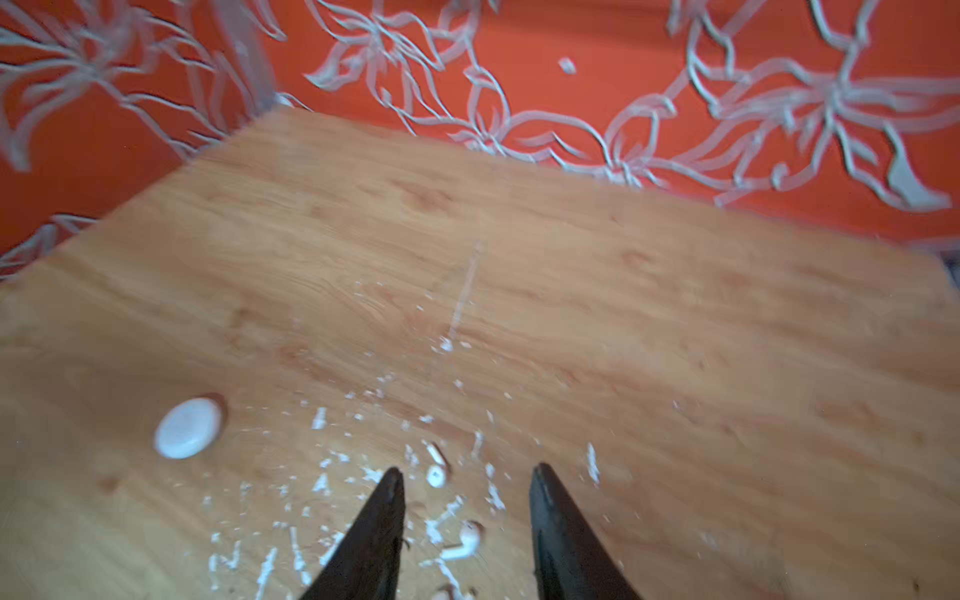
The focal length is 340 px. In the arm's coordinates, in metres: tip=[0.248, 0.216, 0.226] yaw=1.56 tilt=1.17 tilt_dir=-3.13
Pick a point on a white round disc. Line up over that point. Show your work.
White round disc: pixel (188, 428)
Where the gripper would land: (482, 552)
Offset right in the picture ≈ -0.257 m
Offset up in the picture ≈ 0.085 m
Picture right, in the arm's axes = (cos(yaw), sin(yaw)) = (cos(1.56), sin(1.56)) = (0.011, 1.000)
Picture up, in the arm's axes = (-sin(yaw), cos(yaw)) = (-1.000, 0.011)
Move = offset right · picture right + offset up · picture up = -0.257 · (0.011, 1.000) + 0.085 · (-1.000, 0.011) = (-0.088, -0.256) m
Goal = tip + move = (0.248, 0.216) + (-0.088, -0.256) = (0.160, -0.040) m
Length of the move = √((-0.088)² + (-0.256)²) = 0.271 m
Lined up before moving (within 0.02 m)? 0.271 ≥ 0.02, so no
